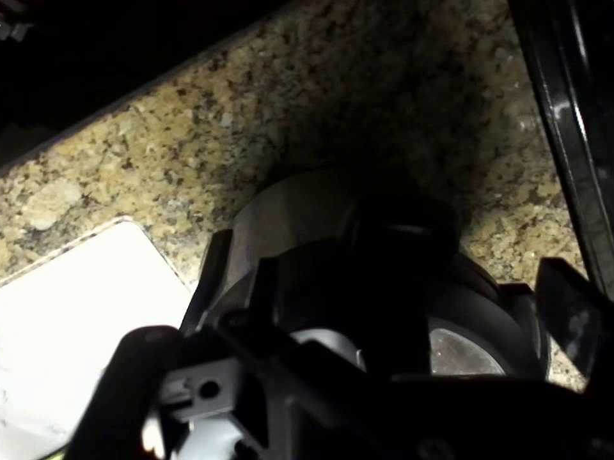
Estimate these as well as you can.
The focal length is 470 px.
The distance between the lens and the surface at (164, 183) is 45 cm.
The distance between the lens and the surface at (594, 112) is 43 cm.
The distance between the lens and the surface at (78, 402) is 76 cm.
